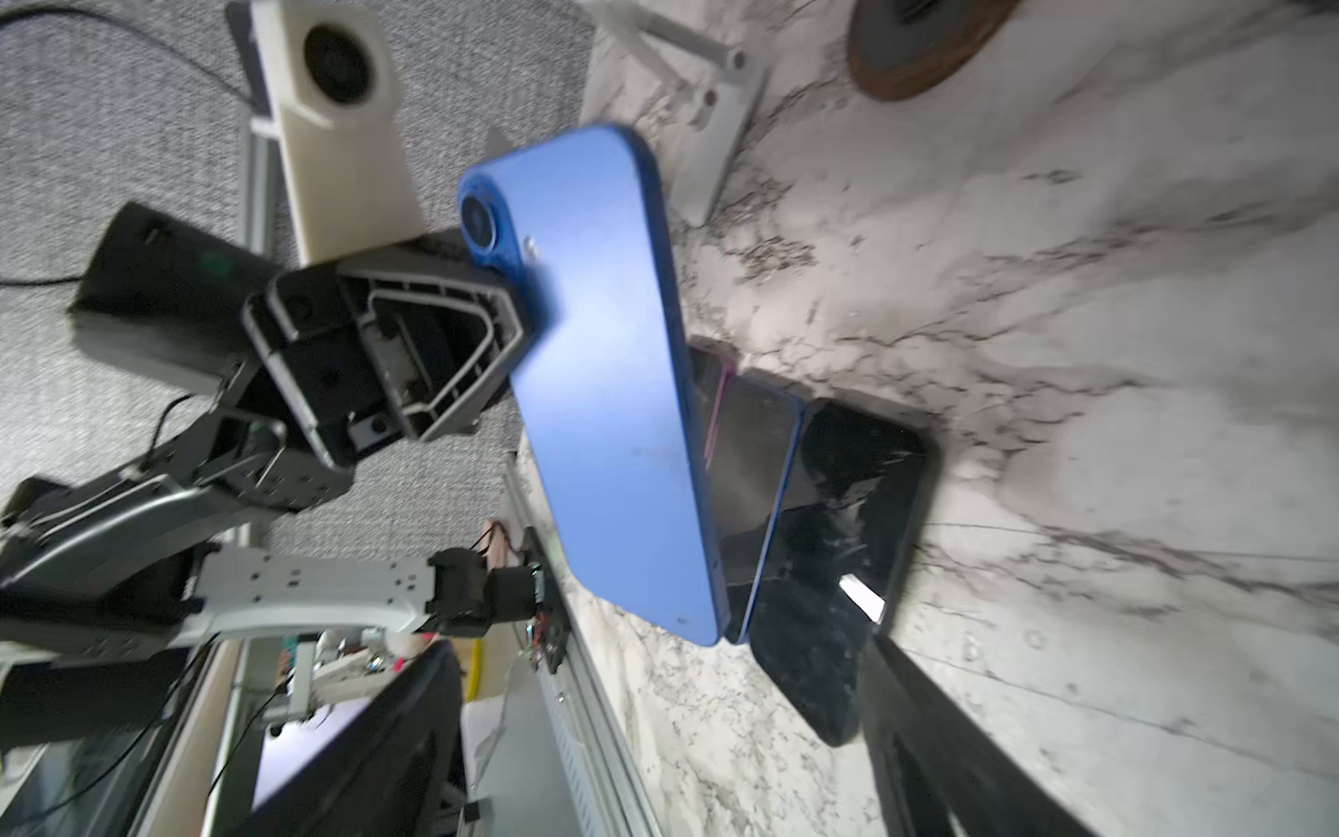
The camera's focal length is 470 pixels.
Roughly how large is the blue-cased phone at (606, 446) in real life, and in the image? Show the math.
True span: about 14.1 cm
Edge pixels: (549, 142), (639, 616)
Span in pixels = sqrt((639 - 549)^2 + (616 - 142)^2) = 482 px
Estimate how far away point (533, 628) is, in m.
0.609
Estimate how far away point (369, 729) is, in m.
0.070
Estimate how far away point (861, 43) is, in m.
0.242
